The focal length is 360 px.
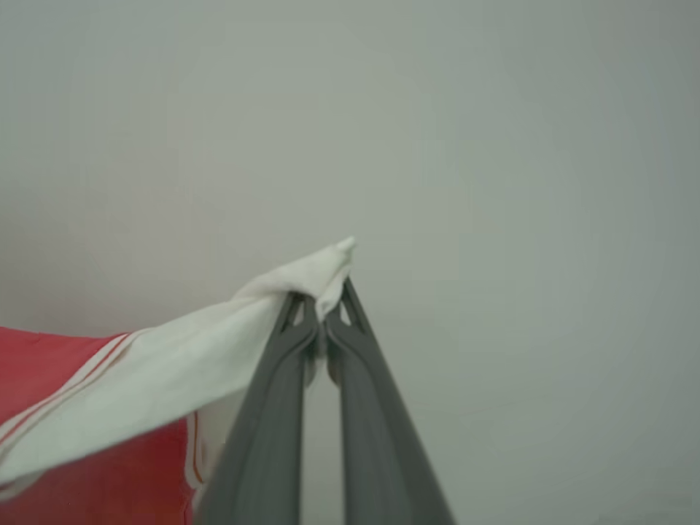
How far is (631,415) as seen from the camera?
0.375 metres

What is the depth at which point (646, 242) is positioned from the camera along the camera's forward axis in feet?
1.053

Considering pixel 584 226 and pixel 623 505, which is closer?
pixel 584 226

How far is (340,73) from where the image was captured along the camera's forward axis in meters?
0.276

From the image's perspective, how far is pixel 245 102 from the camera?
282 mm

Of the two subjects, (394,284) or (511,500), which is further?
(511,500)

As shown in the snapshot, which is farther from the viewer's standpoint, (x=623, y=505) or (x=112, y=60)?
(x=623, y=505)

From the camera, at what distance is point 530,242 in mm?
318

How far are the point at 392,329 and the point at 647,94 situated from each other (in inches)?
10.98

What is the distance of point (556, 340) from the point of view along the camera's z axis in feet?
1.144

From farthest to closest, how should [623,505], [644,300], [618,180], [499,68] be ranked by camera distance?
[623,505] → [644,300] → [618,180] → [499,68]

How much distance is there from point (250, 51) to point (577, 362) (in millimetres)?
404

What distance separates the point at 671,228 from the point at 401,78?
264mm

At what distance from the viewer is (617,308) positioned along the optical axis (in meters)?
0.338

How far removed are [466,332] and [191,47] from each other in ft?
1.128

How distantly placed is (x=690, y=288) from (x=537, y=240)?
0.151 metres

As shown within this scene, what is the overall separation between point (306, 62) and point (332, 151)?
0.070 m

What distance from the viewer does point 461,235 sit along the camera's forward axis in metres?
0.316

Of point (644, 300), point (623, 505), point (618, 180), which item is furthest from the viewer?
point (623, 505)

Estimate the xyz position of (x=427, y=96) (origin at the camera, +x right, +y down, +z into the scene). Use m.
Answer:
(0.060, -0.130, 0.283)

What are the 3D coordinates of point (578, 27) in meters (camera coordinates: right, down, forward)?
(0.172, -0.177, 0.273)

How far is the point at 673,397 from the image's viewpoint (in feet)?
1.208

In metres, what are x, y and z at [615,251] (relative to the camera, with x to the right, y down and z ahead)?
(0.227, -0.010, 0.321)
